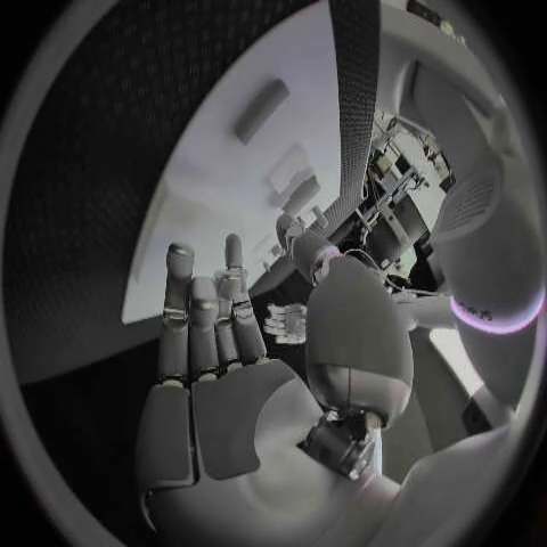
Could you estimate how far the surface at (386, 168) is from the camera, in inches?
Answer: 38.7 inches
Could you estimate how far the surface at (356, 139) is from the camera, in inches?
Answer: 8.4 inches
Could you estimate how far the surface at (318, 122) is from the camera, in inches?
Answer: 5.7 inches
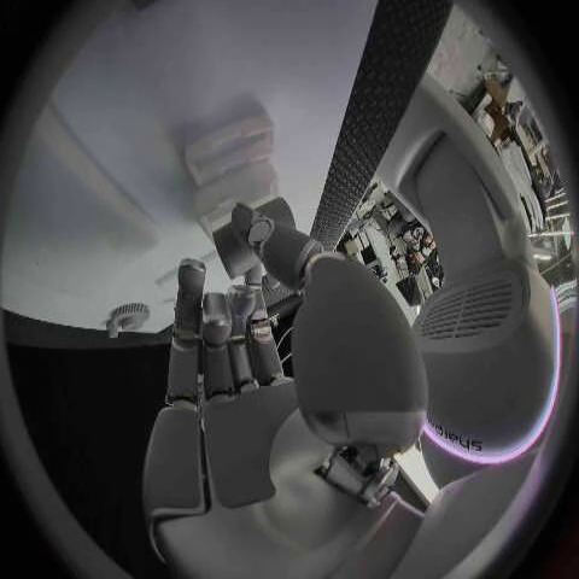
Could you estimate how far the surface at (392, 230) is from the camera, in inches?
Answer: 78.4 inches
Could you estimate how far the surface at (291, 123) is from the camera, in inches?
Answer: 3.6 inches
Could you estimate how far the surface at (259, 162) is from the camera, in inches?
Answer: 4.2 inches
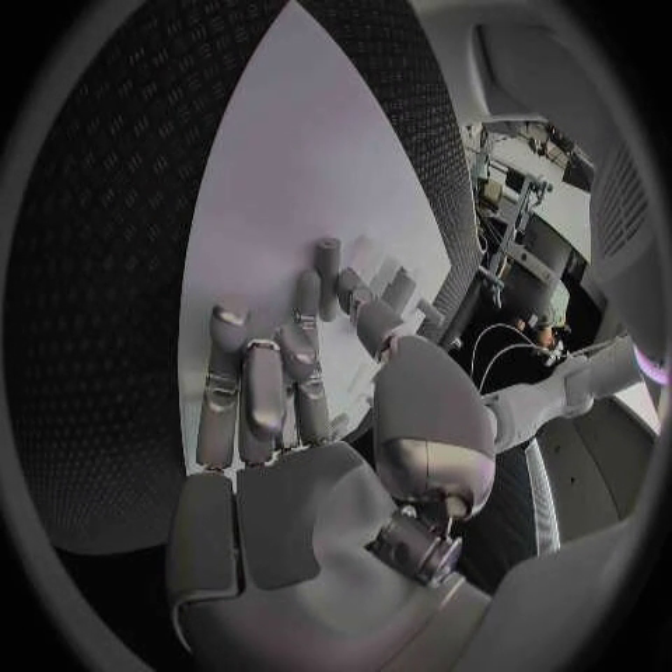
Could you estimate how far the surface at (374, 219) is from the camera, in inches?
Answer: 5.3 inches
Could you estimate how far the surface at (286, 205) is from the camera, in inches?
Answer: 3.6 inches
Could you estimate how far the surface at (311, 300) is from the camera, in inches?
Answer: 4.8 inches
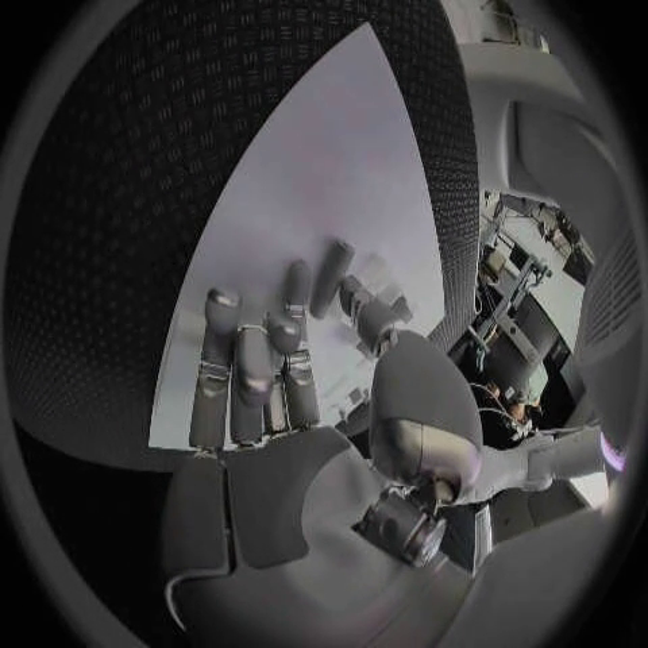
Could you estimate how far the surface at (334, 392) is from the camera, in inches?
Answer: 10.9 inches
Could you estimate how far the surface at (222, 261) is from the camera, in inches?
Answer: 3.7 inches
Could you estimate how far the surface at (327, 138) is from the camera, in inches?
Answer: 3.1 inches
